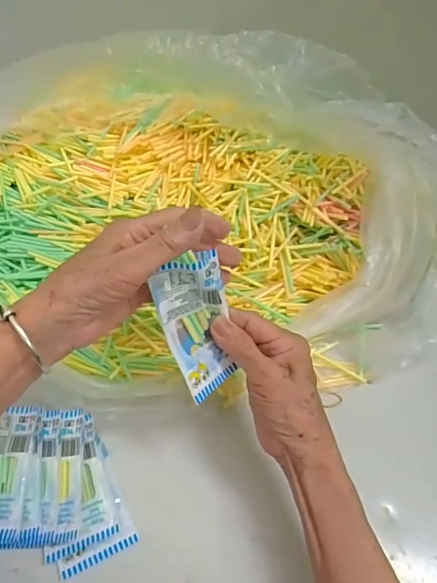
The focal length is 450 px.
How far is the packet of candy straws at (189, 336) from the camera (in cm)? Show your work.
Edge pixels: (177, 256), (220, 385)
Actual size ≈ 9.9 cm
Apparent size = sqrt((220 - 177)^2 + (385 - 256)^2) = 136 px
Depth = focal length * actual size / apparent size = 450 * 9.9 / 136 = 32.8 cm
